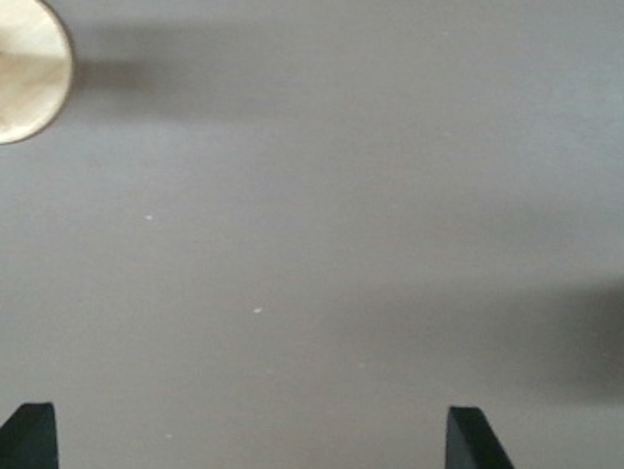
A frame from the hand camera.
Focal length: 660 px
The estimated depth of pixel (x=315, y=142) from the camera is 52.5 cm.
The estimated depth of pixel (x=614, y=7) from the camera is 51.3 cm.
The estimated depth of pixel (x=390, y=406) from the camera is 55.1 cm.
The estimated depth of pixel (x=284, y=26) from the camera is 51.4 cm.
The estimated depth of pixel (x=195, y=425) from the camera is 55.3 cm.
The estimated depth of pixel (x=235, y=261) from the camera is 53.6 cm.
